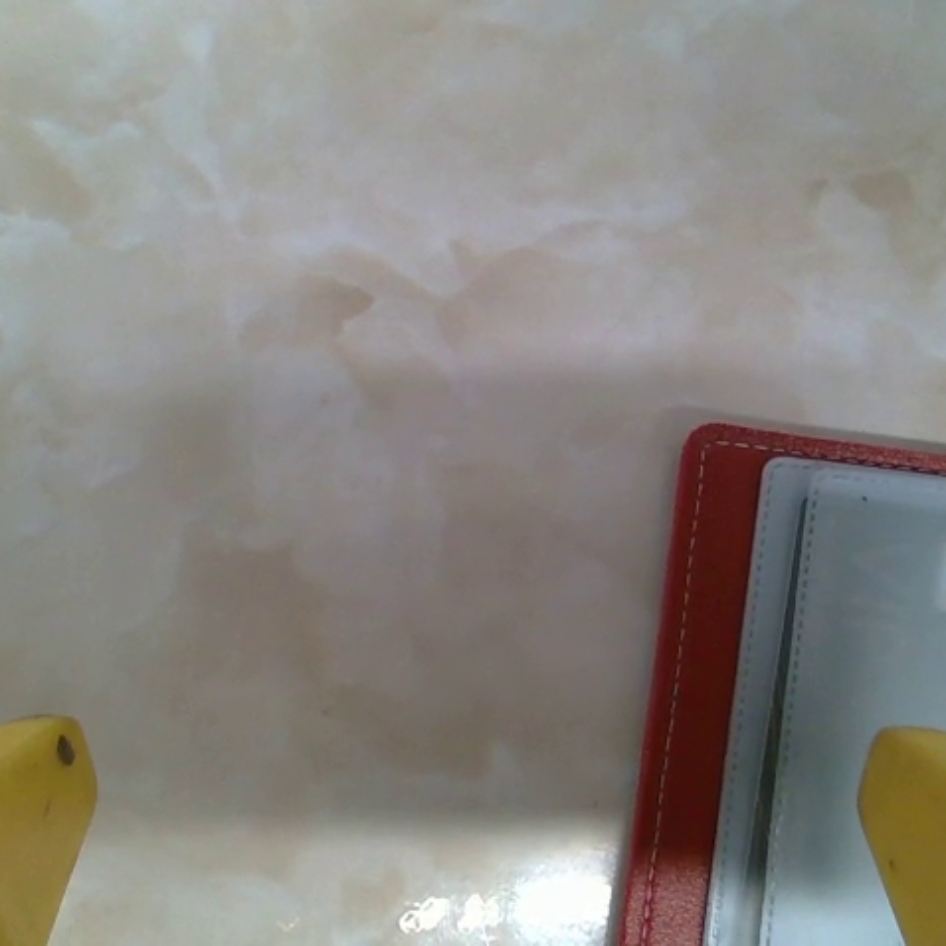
[INFO] offset from gripper axis to the red card holder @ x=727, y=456: right: 4.2cm, up: 1.8cm
[INFO] the wallet side-to-side offset from the jaws: right: 6.4cm
[INFO] the red card holder depth along approach from the fingertips: 5.0cm
